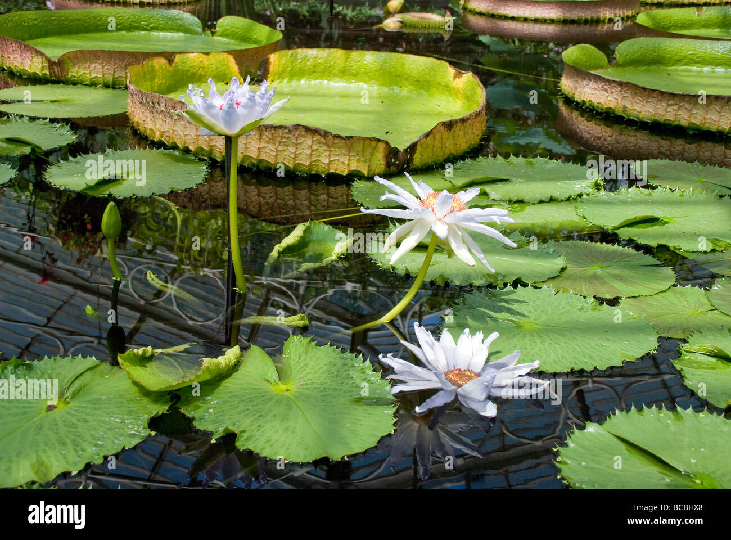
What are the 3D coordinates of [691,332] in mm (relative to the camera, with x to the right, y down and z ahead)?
(885, 169, 1808)

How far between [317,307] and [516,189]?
44.9 inches

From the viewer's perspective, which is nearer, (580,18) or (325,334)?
(325,334)

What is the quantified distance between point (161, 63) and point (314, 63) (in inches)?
33.7

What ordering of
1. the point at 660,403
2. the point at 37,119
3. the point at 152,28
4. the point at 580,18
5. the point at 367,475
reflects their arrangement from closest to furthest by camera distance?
the point at 367,475, the point at 660,403, the point at 37,119, the point at 152,28, the point at 580,18

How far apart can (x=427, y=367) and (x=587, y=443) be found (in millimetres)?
397

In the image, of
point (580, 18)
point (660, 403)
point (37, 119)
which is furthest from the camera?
point (580, 18)

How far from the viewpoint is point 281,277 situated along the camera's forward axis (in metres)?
2.01

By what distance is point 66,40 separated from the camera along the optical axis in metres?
4.58

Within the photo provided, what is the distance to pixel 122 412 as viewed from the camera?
1.37m

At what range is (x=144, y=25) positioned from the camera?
16.1ft

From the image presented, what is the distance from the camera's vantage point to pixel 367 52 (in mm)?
3809

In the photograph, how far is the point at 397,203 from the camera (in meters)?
2.56

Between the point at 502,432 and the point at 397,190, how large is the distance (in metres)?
0.64

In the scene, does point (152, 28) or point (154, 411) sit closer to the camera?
point (154, 411)

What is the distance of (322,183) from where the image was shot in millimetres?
2852

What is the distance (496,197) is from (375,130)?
2.58 ft

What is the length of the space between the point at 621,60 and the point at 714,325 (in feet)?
10.4

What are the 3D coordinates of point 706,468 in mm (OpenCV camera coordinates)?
(659, 383, 1288)

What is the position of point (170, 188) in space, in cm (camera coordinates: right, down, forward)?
(-74, -31, 254)

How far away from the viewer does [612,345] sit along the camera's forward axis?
1707 millimetres

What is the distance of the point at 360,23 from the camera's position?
6512 mm

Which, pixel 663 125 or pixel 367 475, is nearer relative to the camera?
pixel 367 475
